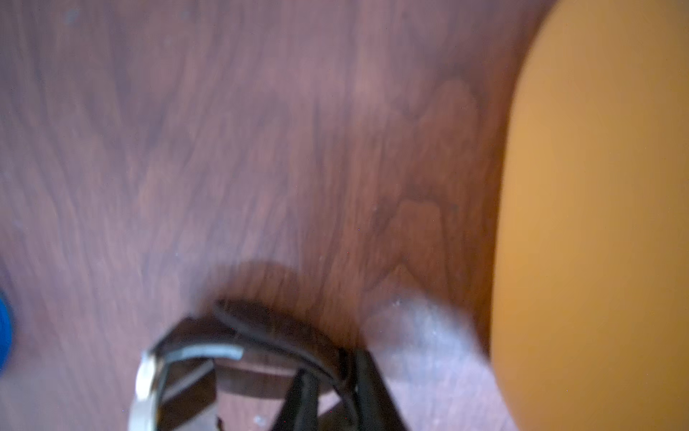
point column 196, row 145 z distance from camera	80 millimeters
point-to-point distance point column 368, row 24–point column 192, row 294	106 millimeters
point column 368, row 24 depth from viewpoint	67 millimeters
point column 369, row 395 observed depth	68 millimeters
distance between point column 310, row 411 and point column 422, row 358	50 millimeters
3D distance between point column 80, row 417 and point column 196, row 145	146 millimeters
point column 80, row 417 distance to camera	119 millimeters
nearer the camera, point column 192, row 294 or point column 310, row 411	point column 310, row 411
